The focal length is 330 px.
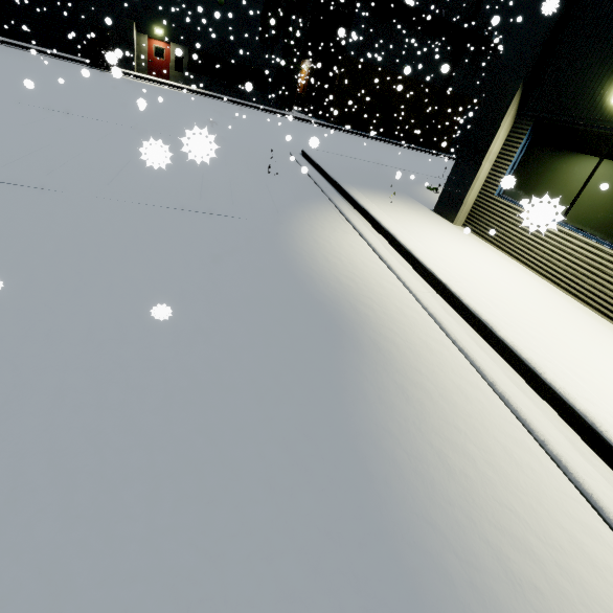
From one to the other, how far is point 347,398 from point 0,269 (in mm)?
3307

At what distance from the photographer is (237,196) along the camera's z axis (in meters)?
6.46

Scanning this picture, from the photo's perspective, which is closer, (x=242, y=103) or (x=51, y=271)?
(x=51, y=271)

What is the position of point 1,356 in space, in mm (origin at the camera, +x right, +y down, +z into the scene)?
(-2081, 337, 2303)

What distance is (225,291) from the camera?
3603 mm

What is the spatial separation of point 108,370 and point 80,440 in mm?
558

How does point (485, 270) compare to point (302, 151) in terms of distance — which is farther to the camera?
point (302, 151)

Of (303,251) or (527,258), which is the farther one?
(527,258)

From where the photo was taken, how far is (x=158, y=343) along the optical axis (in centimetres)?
274

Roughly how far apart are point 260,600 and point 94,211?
4666 millimetres

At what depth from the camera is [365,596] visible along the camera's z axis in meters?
1.68

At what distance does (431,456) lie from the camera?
2465 mm

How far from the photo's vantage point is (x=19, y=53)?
1823cm

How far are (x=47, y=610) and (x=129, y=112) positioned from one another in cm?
1357

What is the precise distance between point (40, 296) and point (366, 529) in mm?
3084

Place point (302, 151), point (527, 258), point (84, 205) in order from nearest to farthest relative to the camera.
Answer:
point (84, 205) < point (527, 258) < point (302, 151)

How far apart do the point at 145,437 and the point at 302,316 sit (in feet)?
6.21

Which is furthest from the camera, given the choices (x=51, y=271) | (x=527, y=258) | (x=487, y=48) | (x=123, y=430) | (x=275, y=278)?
(x=487, y=48)

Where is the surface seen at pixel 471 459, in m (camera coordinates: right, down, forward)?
(1.23, 1.14, 2.52)

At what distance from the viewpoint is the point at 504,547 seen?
2039 millimetres

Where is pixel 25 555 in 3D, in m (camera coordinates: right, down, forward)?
(-1.23, 1.09, 1.51)

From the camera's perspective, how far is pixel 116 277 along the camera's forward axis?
11.0 ft

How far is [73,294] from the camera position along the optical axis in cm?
298
